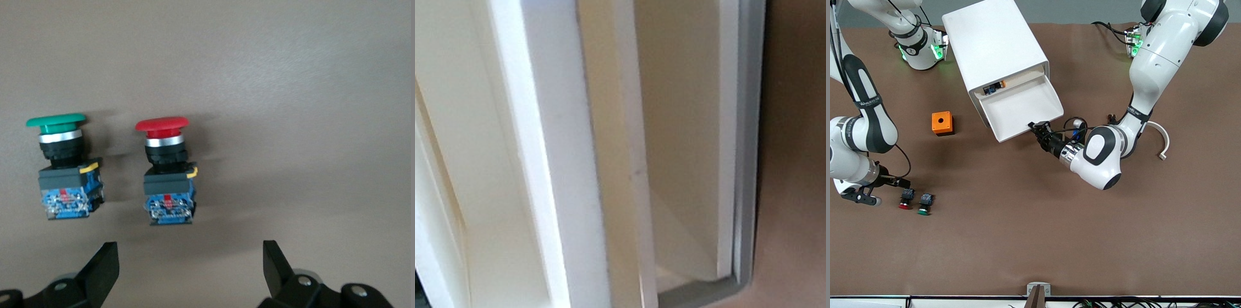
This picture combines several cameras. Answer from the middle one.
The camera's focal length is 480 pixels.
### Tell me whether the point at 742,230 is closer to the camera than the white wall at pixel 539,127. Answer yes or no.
no

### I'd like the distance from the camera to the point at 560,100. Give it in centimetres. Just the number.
11.0

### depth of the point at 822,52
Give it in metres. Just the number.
0.244

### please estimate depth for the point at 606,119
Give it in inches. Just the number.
11.3

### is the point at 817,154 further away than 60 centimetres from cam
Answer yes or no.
no

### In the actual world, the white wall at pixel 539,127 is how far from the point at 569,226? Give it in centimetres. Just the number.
2.7

